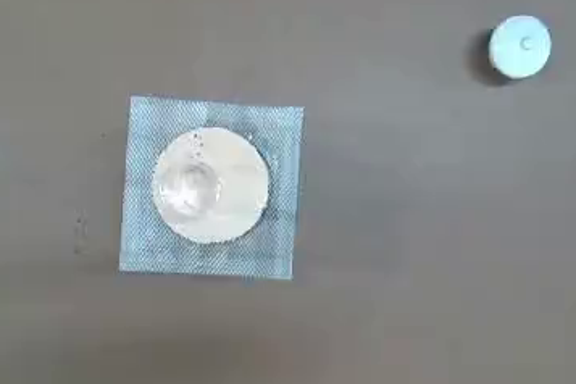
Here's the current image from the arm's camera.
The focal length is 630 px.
Query: the small white cap at <518, 42> how wide
Result: 0.05 meters
Query: Find the true width of the round beige disc at <210, 179>.
Result: 0.08 meters
